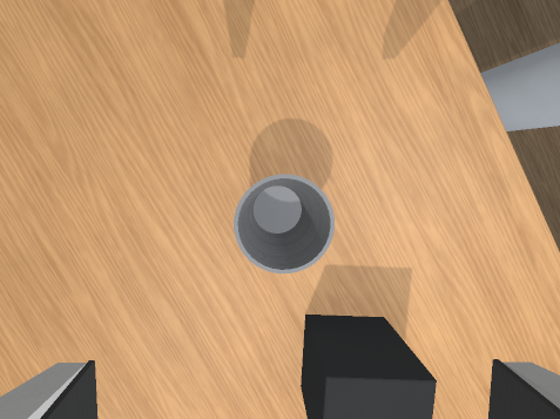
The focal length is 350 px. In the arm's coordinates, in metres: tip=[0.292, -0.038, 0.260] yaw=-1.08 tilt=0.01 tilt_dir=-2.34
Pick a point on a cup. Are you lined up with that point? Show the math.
Cup: pixel (284, 223)
Spot straight below the gripper: (265, 222)
Offset right in the picture ≈ 0.018 m
Offset up in the picture ≈ 0.000 m
Picture right, in the arm's axes = (cos(yaw), sin(yaw)) = (cos(-1.08), sin(-1.08)) = (0.471, -0.882)
Picture up, in the arm's axes = (-sin(yaw), cos(yaw)) = (0.882, 0.471)
Move = offset right · picture right + offset up · picture up = 0.018 · (0.471, -0.882) + 0.000 · (0.882, 0.471) = (0.008, -0.016) m
Target = tip + move = (0.292, -0.038) + (0.008, -0.016) = (0.300, -0.054) m
Distance to move = √(0.008² + (-0.016)²) = 0.018 m
Lined up (within 0.02 m)? 0.018 < 0.02, so yes
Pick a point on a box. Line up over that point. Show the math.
Box: pixel (363, 373)
Spot straight below the gripper: (265, 222)
Offset right in the picture ≈ 0.066 m
Offset up in the picture ≈ -0.090 m
Picture right, in the arm's axes = (cos(yaw), sin(yaw)) = (cos(-1.08), sin(-1.08)) = (0.471, -0.882)
Picture up, in the arm's axes = (-sin(yaw), cos(yaw)) = (0.882, 0.471)
Move = offset right · picture right + offset up · picture up = 0.066 · (0.471, -0.882) + (-0.090) · (0.882, 0.471) = (-0.048, -0.101) m
Target = tip + move = (0.292, -0.038) + (-0.048, -0.101) = (0.244, -0.139) m
Distance to move = √((-0.048)² + (-0.101)²) = 0.112 m
Already lined up (within 0.02 m)? 0.112 ≥ 0.02, so no
